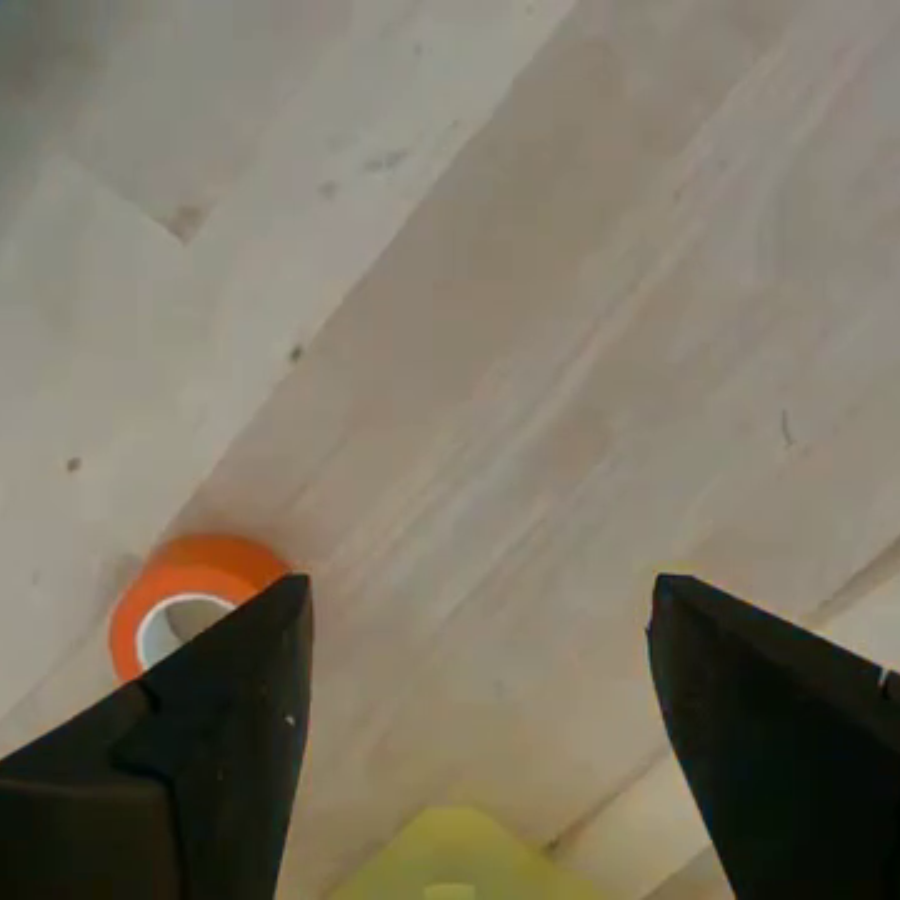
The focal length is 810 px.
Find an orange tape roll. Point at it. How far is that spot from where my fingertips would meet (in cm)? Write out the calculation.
Where the fingertips would meet: pixel (474, 599), depth ≈ 11.0 cm
Orange tape roll: pixel (211, 571), depth ≈ 25.5 cm
Forward = object depth - fingertip depth = 25.5 - 11.0 = 14.5 cm
Right of the fingertips ≈ -6.9 cm
Down from the fingertips ≈ 1.7 cm
Total distance = √(forward² + right² + down²) = √(14.5² + (-6.9)² + 1.7²) = 16.1 cm
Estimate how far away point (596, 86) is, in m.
0.220
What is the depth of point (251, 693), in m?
0.077
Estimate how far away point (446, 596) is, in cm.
27.8
